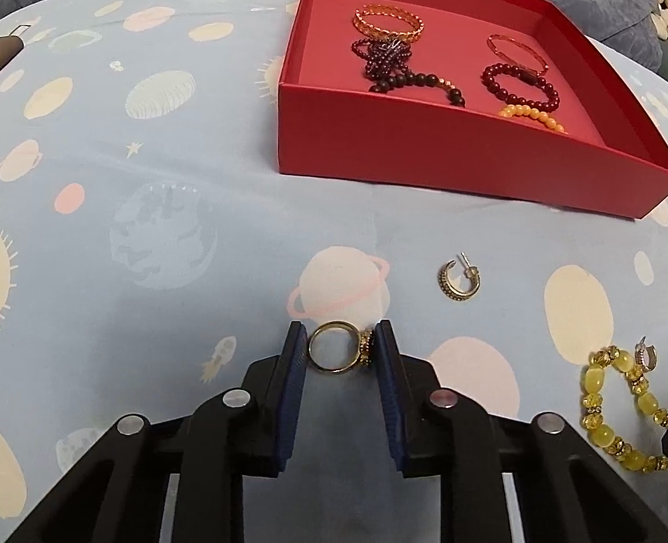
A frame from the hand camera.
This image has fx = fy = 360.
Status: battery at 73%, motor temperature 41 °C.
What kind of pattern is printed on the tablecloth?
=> Planets, stars and rockets
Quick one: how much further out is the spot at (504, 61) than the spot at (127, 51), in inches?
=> 1.5 inches
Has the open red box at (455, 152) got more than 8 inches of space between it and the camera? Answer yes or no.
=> No
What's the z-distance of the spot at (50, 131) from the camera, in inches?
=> 6.3 inches
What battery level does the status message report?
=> 73%
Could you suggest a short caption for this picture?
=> Gripper holding a ring near a jewellery box
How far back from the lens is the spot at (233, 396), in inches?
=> 3.1 inches
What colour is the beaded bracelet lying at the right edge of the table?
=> The bracelet is yellow with gold-coloured accents.
